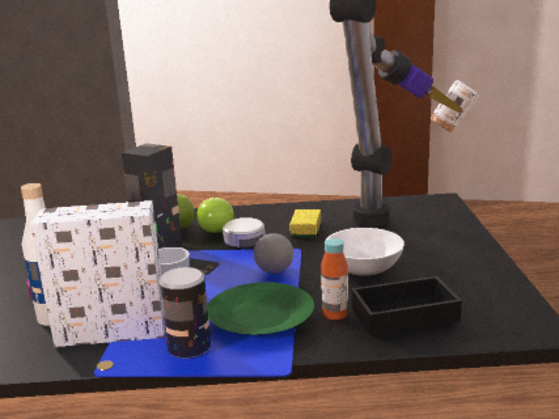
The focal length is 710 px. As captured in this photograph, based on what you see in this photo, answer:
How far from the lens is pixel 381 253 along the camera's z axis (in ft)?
4.368

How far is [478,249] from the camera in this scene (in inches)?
53.58

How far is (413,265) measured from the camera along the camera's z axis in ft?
4.294

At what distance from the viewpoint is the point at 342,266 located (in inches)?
43.45

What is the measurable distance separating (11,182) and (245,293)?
154.7 cm

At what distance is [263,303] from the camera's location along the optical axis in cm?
118.2

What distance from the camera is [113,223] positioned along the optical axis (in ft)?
3.362

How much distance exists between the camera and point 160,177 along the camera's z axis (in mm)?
1354

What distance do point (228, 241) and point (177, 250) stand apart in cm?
24.8

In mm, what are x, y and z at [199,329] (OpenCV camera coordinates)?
(-116, 175, 1026)

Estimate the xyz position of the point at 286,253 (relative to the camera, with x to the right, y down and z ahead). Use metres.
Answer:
(0.012, 0.079, 1.260)

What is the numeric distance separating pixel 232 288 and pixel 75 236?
0.976ft

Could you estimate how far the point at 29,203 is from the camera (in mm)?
1098

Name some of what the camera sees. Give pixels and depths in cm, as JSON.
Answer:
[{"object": "bottle", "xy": [334, 280], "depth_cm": 110.7}, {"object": "sponge", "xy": [305, 223], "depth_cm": 144.5}, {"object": "ball", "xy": [274, 253], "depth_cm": 125.3}, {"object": "plate", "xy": [259, 308], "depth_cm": 116.5}]

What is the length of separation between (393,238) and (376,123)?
24.5 cm
